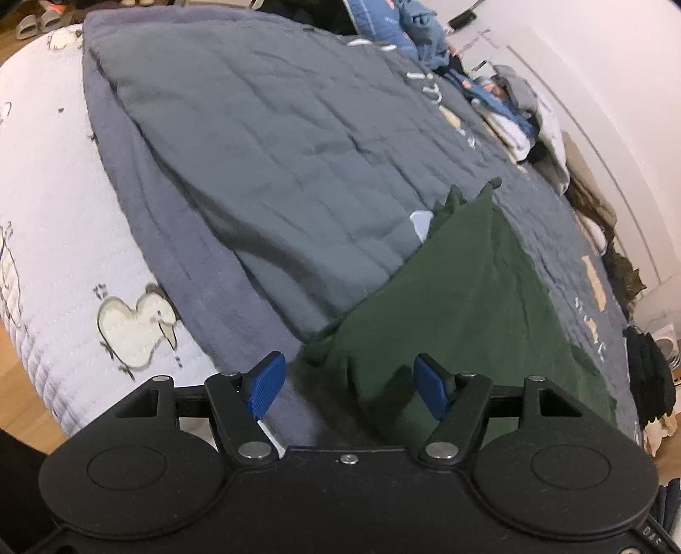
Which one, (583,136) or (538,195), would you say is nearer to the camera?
(538,195)

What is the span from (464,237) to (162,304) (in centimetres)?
22.9

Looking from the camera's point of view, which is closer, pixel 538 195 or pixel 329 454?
pixel 329 454

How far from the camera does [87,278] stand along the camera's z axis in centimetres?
13.8

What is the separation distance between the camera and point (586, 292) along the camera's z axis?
2.178ft

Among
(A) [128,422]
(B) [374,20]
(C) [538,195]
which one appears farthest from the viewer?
(C) [538,195]

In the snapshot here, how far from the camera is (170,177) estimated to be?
180mm

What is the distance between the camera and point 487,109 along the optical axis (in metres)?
0.796

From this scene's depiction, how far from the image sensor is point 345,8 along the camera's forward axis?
2.023ft

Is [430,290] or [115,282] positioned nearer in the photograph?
[115,282]

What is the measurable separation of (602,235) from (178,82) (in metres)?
1.801

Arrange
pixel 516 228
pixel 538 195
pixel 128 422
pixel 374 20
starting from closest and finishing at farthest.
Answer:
pixel 128 422
pixel 516 228
pixel 374 20
pixel 538 195

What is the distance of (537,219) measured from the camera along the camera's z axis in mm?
589

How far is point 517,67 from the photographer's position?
1.314m

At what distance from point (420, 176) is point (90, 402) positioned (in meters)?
0.353

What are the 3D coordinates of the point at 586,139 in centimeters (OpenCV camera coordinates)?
(131.5, -78.9, 125.8)

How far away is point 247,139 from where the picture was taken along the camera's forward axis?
8.38 inches

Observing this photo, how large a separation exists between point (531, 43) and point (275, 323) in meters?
2.026

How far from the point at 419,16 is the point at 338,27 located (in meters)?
0.240

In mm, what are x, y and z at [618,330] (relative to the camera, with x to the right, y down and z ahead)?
(1002, 181, 856)

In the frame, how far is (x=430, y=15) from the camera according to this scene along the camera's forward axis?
674 mm

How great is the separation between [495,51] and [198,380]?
2.064m

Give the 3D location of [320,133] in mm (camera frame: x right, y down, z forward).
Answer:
(-26, -131, 260)
